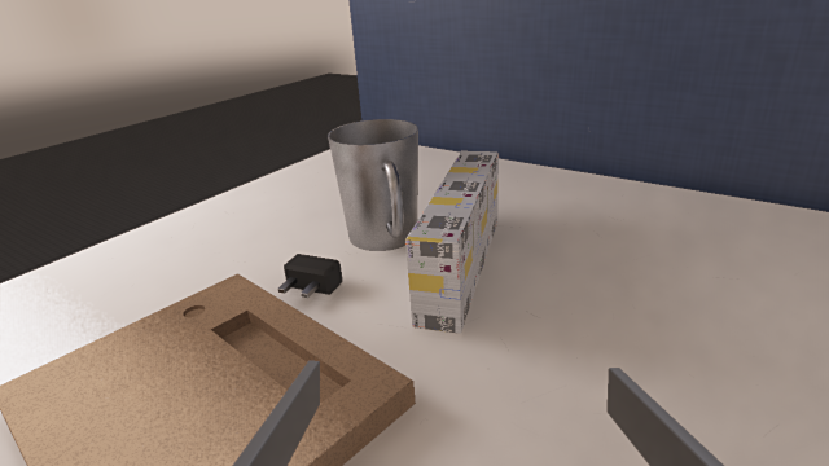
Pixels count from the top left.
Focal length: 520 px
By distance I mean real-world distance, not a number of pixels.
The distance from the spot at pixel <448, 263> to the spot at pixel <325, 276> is 119 mm.
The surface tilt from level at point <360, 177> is 86°.
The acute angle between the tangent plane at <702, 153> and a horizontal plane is 90°.
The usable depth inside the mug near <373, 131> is 98 mm.
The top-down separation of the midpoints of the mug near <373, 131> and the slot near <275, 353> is 207 mm.
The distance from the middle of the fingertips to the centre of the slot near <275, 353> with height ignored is 187 mm.
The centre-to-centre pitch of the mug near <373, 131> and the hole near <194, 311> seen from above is 197 mm.
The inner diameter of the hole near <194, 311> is 16 mm.
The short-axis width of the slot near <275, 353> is 30 mm.
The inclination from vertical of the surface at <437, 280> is 0°.
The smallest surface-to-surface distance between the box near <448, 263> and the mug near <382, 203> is 30 mm.
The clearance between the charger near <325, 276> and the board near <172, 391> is 11 mm.
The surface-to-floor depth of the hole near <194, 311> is 3 mm.
